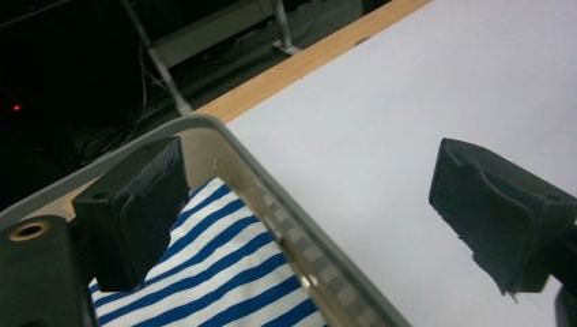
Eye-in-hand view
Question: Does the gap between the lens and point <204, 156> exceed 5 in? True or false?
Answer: True.

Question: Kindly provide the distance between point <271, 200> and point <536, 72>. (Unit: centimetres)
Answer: 33.6 cm.

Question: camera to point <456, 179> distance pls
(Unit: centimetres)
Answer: 8.5 cm.

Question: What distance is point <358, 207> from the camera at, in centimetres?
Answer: 25.5 cm.

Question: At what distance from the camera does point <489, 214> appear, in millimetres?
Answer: 74 mm.

